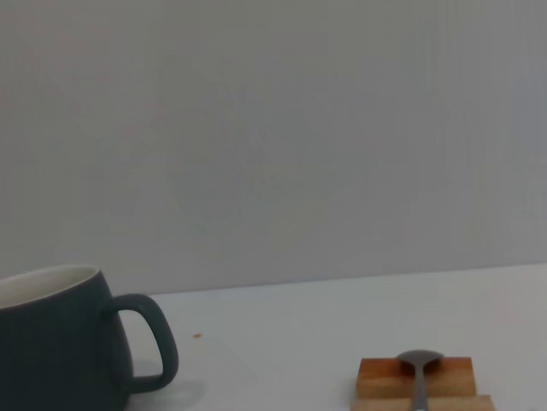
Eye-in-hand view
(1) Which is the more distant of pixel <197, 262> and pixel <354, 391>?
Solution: pixel <197, 262>
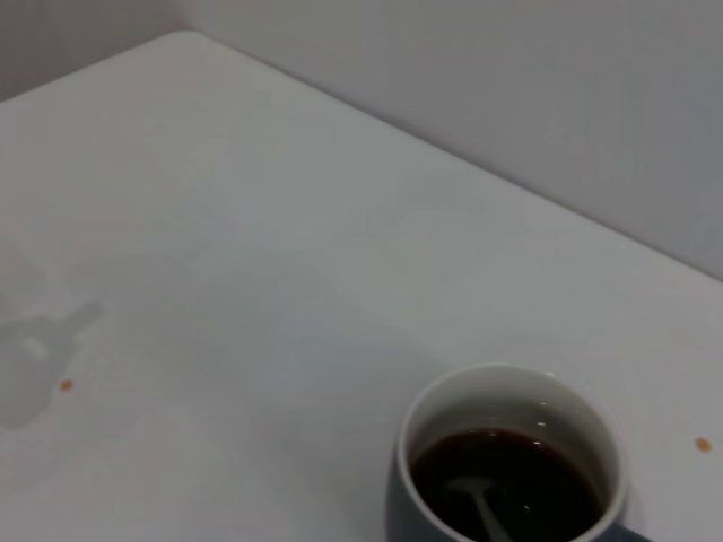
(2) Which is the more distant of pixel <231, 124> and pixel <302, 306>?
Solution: pixel <231, 124>
